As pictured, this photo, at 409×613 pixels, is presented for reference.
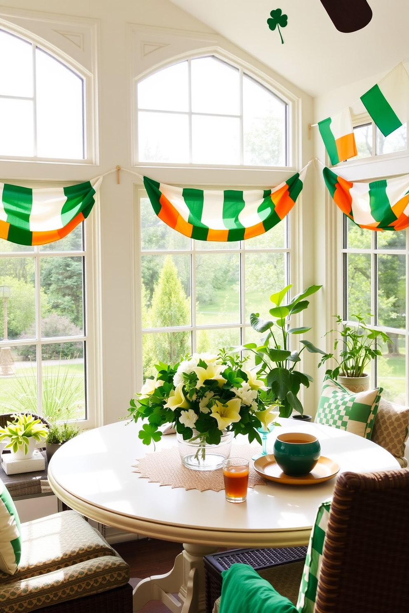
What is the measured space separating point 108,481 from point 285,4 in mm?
2449

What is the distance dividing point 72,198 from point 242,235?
1.01 metres

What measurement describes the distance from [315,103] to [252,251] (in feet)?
3.39

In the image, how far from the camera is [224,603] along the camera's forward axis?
1669mm

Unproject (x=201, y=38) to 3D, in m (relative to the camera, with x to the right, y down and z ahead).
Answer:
(-0.02, -1.59, 3.57)

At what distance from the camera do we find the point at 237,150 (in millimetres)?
3779

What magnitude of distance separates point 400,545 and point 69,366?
247 cm

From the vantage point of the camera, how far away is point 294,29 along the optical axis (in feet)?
10.5

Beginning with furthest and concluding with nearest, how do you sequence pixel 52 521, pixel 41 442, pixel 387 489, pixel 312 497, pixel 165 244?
pixel 165 244 → pixel 41 442 → pixel 52 521 → pixel 312 497 → pixel 387 489

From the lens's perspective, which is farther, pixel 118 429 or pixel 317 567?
pixel 118 429

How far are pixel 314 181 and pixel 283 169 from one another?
0.73 feet

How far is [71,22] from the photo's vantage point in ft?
10.7

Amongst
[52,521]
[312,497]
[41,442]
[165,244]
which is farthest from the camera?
[165,244]

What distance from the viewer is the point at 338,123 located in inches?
134

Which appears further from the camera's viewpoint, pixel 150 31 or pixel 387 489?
pixel 150 31

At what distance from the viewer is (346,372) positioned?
3.51 metres

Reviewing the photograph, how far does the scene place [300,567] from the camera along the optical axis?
2.00 meters

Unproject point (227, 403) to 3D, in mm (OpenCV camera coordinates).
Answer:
(77, 323, 2004)

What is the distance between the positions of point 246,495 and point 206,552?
0.55 m

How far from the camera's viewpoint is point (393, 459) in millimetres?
2205

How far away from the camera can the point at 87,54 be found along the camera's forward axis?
3334 millimetres

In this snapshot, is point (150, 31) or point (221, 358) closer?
point (221, 358)

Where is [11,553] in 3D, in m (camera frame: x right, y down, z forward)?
(-0.61, 0.79, 1.92)
